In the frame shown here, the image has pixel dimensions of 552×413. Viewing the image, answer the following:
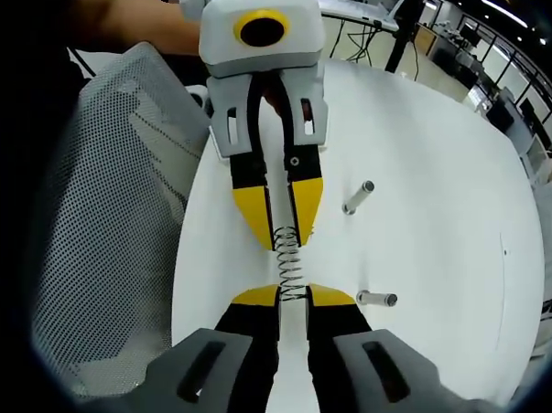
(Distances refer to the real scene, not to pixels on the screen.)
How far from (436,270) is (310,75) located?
0.856ft

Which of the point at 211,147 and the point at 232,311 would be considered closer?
the point at 232,311

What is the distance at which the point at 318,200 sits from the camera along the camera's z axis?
4.81 inches

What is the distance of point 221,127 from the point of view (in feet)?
0.385

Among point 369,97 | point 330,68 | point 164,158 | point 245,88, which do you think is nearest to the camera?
point 245,88

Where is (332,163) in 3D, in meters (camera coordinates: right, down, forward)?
(0.073, -0.056, 0.238)

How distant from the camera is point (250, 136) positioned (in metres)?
0.119

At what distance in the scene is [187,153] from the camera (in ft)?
0.848

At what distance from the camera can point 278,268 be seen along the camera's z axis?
0.619 feet

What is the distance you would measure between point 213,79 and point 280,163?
0.143m

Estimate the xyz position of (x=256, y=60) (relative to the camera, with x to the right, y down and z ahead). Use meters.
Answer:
(-0.013, -0.087, 0.092)

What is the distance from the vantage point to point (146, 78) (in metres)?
0.152

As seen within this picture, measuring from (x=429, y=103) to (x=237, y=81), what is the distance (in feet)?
1.611

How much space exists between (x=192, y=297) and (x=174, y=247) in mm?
80

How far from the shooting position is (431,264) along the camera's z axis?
180 mm

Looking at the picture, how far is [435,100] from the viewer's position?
0.329 meters

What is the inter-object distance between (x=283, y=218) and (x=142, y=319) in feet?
0.679

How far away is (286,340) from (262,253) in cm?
9.5

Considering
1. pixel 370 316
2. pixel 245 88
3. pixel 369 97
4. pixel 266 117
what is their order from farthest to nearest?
pixel 369 97
pixel 266 117
pixel 370 316
pixel 245 88

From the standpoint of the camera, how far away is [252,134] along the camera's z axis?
0.122m

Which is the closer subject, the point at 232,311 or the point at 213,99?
the point at 232,311

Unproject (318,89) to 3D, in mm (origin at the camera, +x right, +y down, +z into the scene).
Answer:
(28, -80, 112)

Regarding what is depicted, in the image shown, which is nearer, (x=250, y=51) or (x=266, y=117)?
(x=250, y=51)
